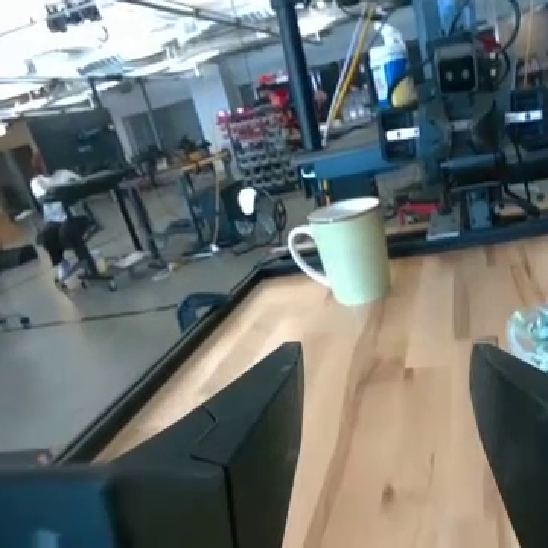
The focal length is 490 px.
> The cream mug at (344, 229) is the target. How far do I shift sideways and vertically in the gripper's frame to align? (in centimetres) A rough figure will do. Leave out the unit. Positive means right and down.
-1, 7
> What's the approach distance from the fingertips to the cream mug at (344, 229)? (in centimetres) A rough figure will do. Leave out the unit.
39
